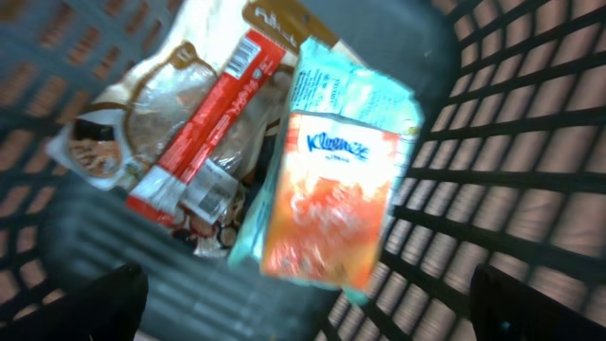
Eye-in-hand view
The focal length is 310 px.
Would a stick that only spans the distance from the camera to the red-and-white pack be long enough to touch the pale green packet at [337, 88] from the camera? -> yes
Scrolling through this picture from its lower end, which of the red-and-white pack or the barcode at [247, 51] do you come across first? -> the red-and-white pack
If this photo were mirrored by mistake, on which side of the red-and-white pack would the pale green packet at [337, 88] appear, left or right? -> left
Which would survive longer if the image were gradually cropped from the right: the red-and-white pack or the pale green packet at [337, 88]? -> the red-and-white pack
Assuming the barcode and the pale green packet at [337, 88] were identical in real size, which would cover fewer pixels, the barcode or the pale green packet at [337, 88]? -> the barcode
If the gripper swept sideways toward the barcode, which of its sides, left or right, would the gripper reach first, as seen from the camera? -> right
